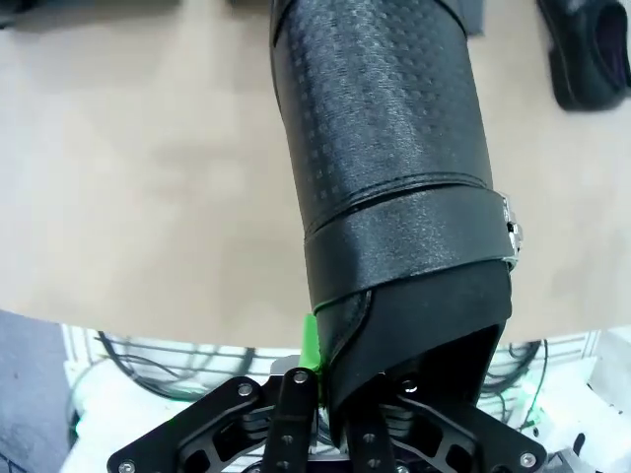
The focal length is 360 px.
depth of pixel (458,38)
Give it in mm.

That's 101 mm.

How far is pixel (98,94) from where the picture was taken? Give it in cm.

It's 27.3 cm away.

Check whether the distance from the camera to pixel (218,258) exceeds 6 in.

yes

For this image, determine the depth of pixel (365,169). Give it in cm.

Estimated at 9.0 cm.

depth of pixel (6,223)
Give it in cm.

28.4 cm.

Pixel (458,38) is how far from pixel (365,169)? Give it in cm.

approx 6.3 cm

